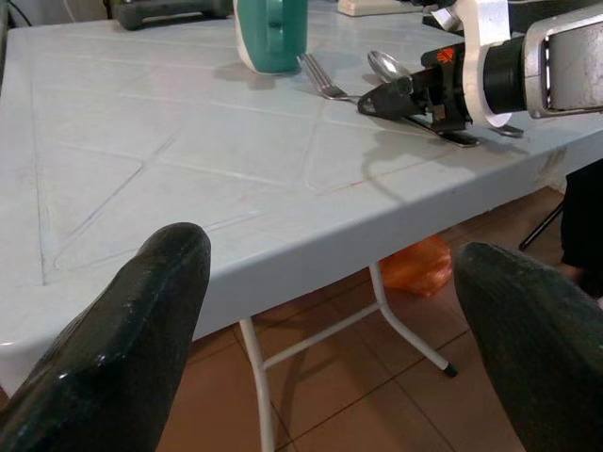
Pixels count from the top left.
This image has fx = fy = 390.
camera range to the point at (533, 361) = 6.8 cm
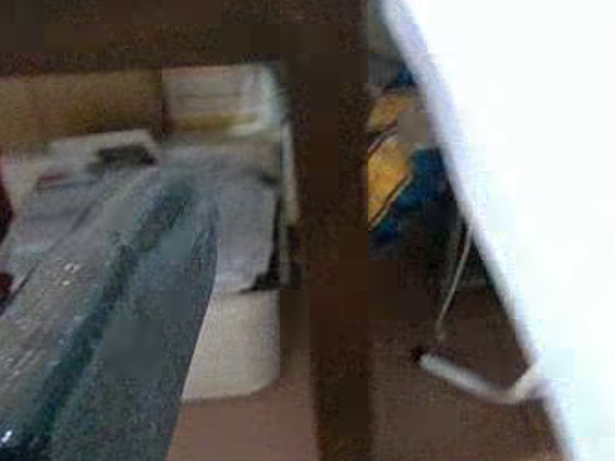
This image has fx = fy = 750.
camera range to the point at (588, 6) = 37.1 cm
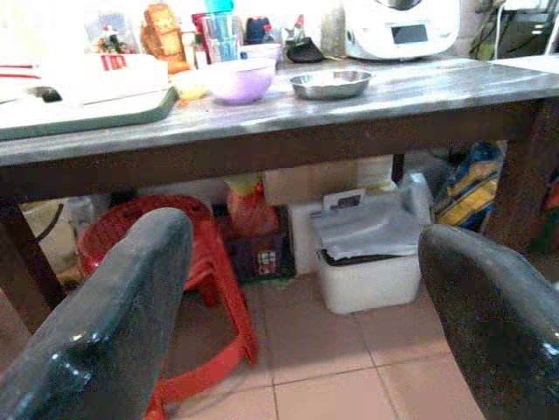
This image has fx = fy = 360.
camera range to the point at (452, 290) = 8.5 cm
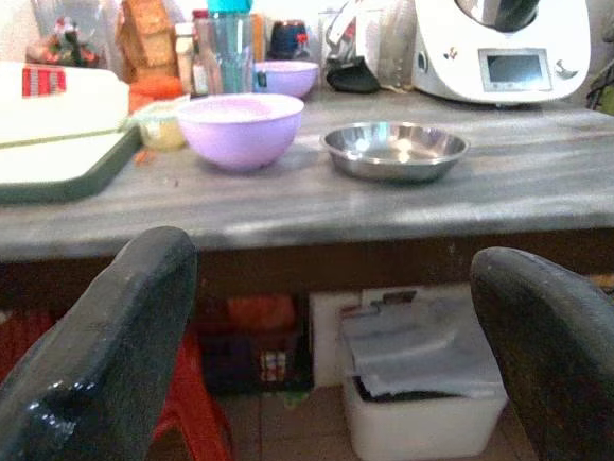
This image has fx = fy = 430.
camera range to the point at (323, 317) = 97.1 cm
